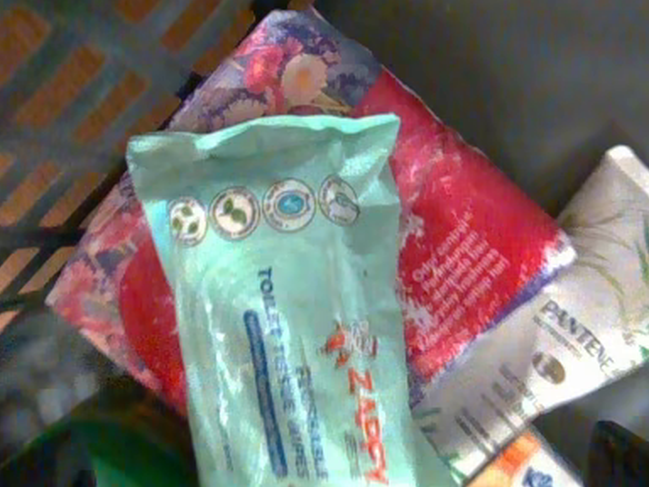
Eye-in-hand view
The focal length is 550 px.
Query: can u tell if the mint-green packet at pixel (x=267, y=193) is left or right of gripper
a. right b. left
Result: b. left
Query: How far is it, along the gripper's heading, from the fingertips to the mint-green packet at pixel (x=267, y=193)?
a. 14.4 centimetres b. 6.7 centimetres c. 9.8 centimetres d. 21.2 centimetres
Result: b. 6.7 centimetres
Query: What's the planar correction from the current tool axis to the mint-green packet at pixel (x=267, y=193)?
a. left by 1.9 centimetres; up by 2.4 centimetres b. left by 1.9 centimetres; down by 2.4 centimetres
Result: a. left by 1.9 centimetres; up by 2.4 centimetres
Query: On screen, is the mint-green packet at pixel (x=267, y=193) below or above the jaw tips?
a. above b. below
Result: a. above
